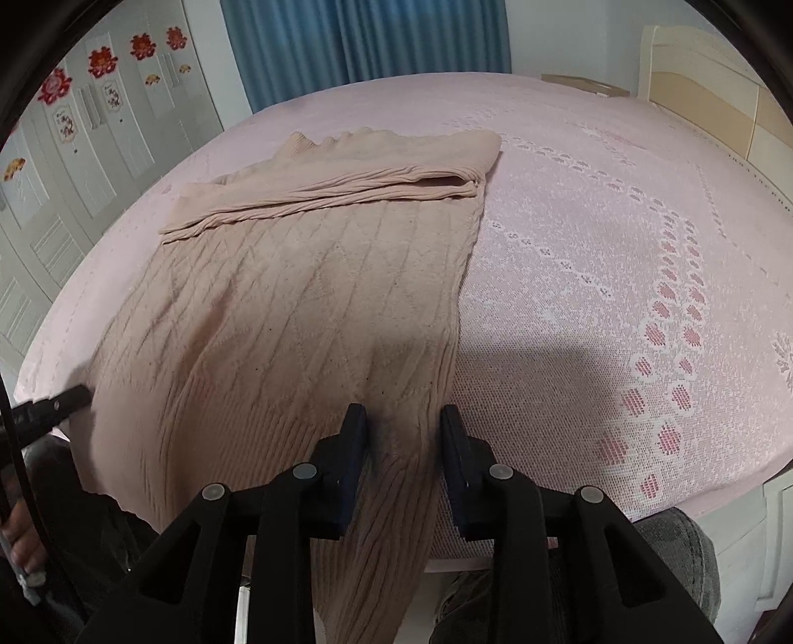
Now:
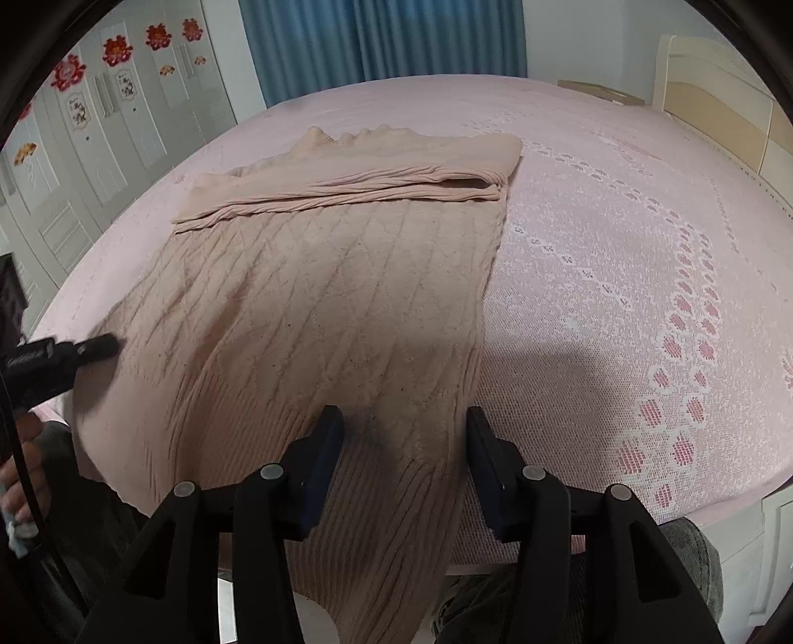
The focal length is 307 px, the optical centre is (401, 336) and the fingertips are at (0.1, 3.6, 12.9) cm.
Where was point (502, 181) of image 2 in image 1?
[479, 177]
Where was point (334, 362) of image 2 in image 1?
[314, 363]
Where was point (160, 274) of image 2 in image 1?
[149, 285]
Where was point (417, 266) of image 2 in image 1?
[392, 266]
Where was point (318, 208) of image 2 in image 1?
[299, 213]
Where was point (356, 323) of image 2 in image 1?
[334, 325]
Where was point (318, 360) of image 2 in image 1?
[298, 363]
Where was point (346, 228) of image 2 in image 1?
[325, 232]
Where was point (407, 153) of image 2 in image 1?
[386, 155]
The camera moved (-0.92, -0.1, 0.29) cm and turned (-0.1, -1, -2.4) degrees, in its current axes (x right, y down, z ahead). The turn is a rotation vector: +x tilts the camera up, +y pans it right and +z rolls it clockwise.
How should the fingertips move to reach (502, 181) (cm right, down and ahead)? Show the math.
In image 1: (479, 177)
Lens distortion: too large to triangulate
Depth ≈ 21.1 cm
Right of the camera ≈ 8.0 cm
Down from the camera ≈ -12.2 cm
From the fingertips = (right, down, depth) - fingertips = (8.0, -12.2, 21.1) - (0.1, 3.6, 12.9) = (7.9, -15.8, 8.2) cm
Is that point where the fingertips would close? no
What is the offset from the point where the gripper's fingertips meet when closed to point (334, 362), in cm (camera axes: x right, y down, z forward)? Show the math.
In image 1: (314, 363)
Lens distortion: too large to triangulate
Depth ≈ 13.4 cm
Right of the camera = (x - centre x) · depth / focal length = (334 - 401) · 13.4 / 307 = -2.9 cm
Down from the camera = (y - centre y) · depth / focal length = (362 - 336) · 13.4 / 307 = 1.1 cm
From the fingertips = (right, down, depth) - fingertips = (-2.9, 1.1, 13.4) - (0.1, 3.6, 12.9) = (-3.0, -2.5, 0.5) cm
Is that point where the fingertips would close? no
